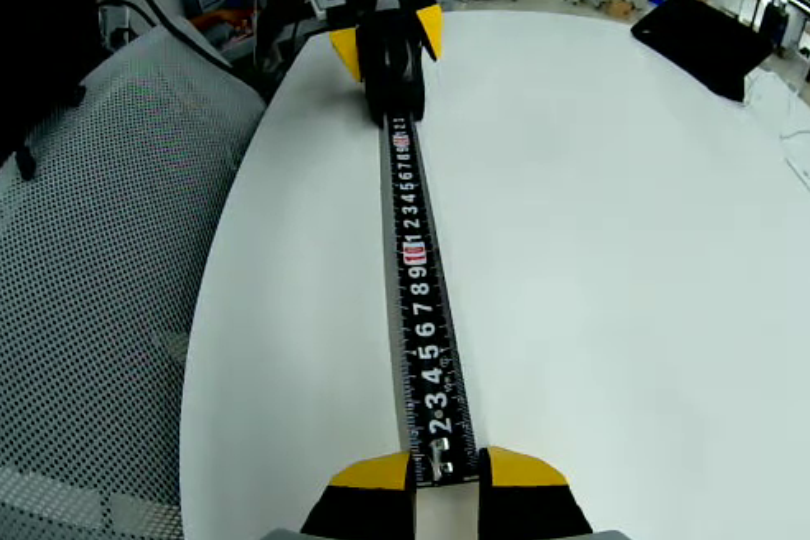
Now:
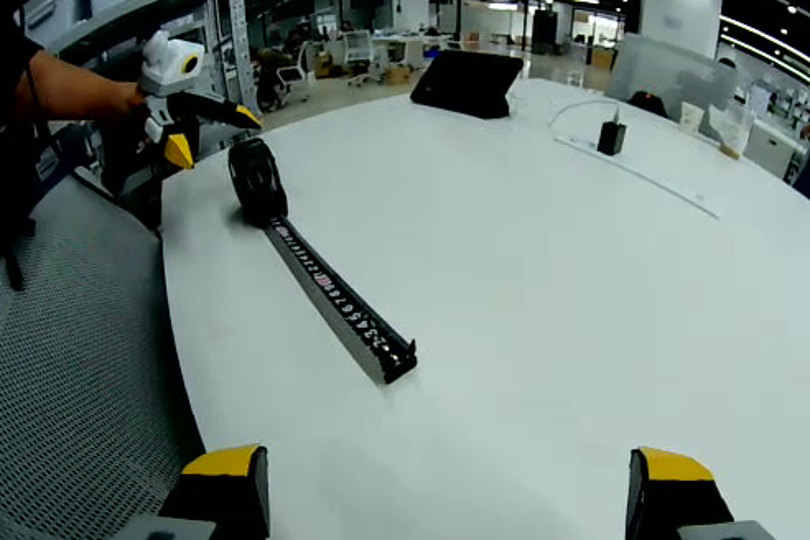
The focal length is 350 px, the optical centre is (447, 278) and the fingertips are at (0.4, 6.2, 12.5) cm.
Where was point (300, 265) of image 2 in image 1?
[392, 191]
